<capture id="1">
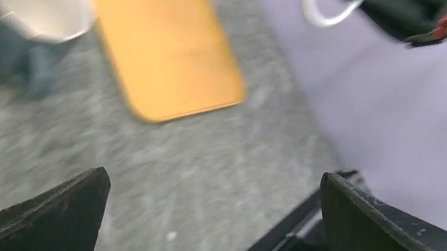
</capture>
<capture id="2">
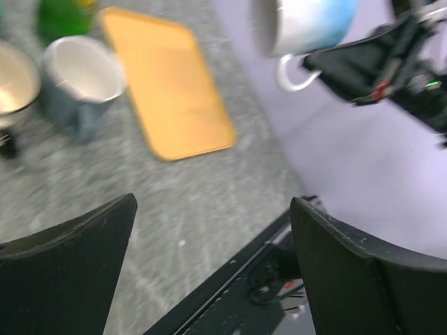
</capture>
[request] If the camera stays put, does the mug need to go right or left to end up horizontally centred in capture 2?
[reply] right
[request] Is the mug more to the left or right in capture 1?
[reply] left
